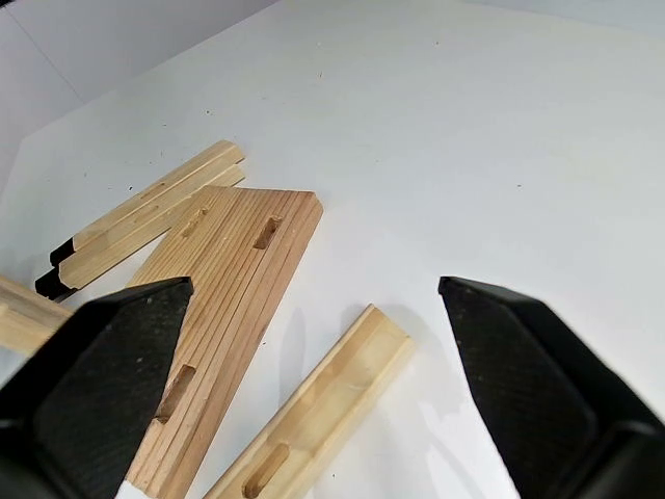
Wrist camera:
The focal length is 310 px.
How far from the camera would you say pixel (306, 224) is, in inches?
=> 10.5 in or so.
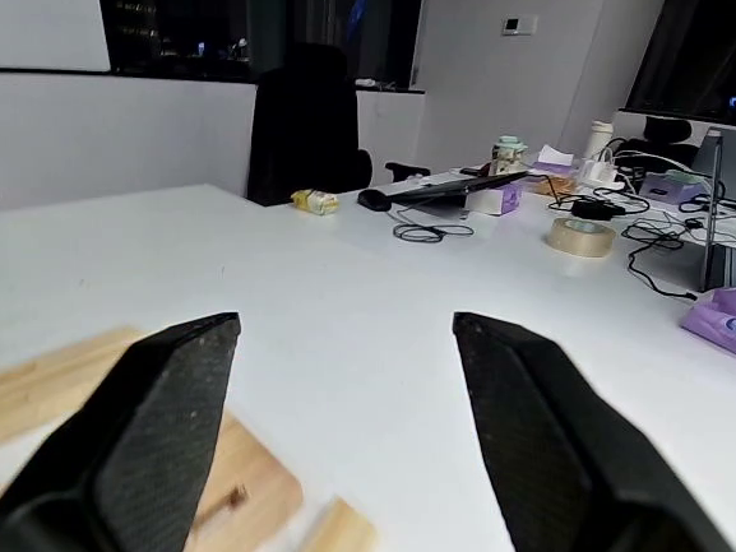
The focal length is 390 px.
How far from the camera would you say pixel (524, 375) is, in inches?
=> 2.7 in or so.
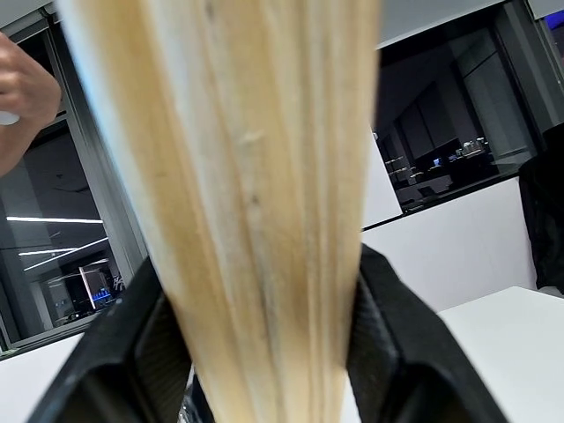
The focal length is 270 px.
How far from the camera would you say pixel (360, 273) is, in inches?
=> 2.6 in or so.
